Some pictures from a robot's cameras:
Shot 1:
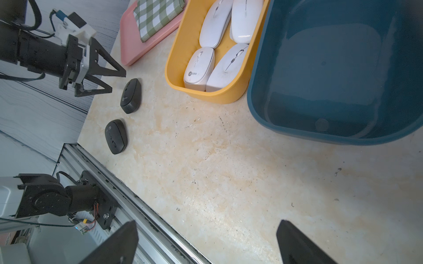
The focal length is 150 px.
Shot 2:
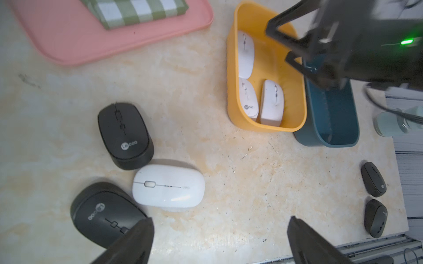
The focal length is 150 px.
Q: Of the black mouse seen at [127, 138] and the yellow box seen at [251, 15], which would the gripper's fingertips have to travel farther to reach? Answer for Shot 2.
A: the yellow box
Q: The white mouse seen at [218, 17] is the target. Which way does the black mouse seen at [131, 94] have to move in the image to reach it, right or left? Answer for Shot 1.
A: right
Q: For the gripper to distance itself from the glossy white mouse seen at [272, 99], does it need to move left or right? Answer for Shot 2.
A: left
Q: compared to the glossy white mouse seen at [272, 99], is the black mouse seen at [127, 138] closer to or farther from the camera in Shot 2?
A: closer
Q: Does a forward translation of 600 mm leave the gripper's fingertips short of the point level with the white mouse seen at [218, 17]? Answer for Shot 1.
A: nope
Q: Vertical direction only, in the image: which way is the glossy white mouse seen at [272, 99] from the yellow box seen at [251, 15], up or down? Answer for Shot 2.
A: down
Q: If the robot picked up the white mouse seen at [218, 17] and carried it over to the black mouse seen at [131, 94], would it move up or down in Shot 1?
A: down
